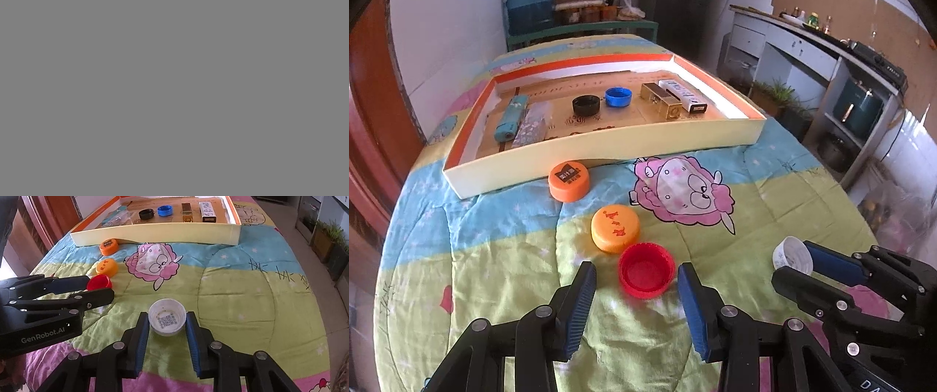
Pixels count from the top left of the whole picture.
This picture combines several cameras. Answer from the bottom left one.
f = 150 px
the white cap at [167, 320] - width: 3.0 cm
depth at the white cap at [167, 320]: 11.7 cm
